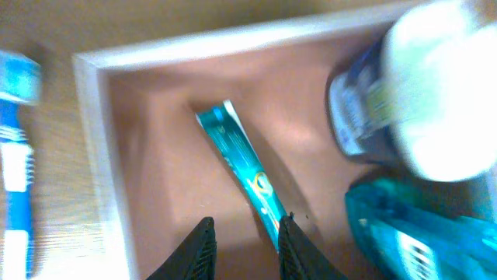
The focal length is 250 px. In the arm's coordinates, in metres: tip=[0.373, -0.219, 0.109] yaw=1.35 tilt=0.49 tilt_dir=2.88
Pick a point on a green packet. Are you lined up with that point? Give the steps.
Green packet: at (220, 123)
Going straight down, the gripper lands at: (245, 186)
Error right in the image ≈ -0.021 m
Error up in the image ≈ 0.051 m
Image right, in the arm's axes = (cos(yaw), sin(yaw)) = (cos(1.35), sin(1.35)) = (0.219, 0.976)
Image up, in the arm's axes = (-sin(yaw), cos(yaw)) = (-0.976, 0.219)
Move = error right × image right + error up × image up = -0.021 × (0.219, 0.976) + 0.051 × (-0.976, 0.219) = (-0.054, -0.009) m
Target = tip + move = (0.373, -0.219) + (-0.054, -0.009) = (0.319, -0.228) m
Length of the move = √((-0.054)² + (-0.009)²) = 0.055 m
Lined up (within 0.02 m)? 0.055 ≥ 0.02, so no
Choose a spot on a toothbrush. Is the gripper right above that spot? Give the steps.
Toothbrush: at (19, 70)
Going straight down, the gripper lands at: (245, 186)
Error right in the image ≈ -0.179 m
Error up in the image ≈ 0.090 m
Image right, in the arm's axes = (cos(yaw), sin(yaw)) = (cos(1.35), sin(1.35)) = (0.219, 0.976)
Image up, in the arm's axes = (-sin(yaw), cos(yaw)) = (-0.976, 0.219)
Move = error right × image right + error up × image up = -0.179 × (0.219, 0.976) + 0.090 × (-0.976, 0.219) = (-0.127, -0.155) m
Target = tip + move = (0.373, -0.219) + (-0.127, -0.155) = (0.246, -0.374) m
Length of the move = √((-0.127)² + (-0.155)²) = 0.200 m
Lined up (within 0.02 m)? 0.200 ≥ 0.02, so no
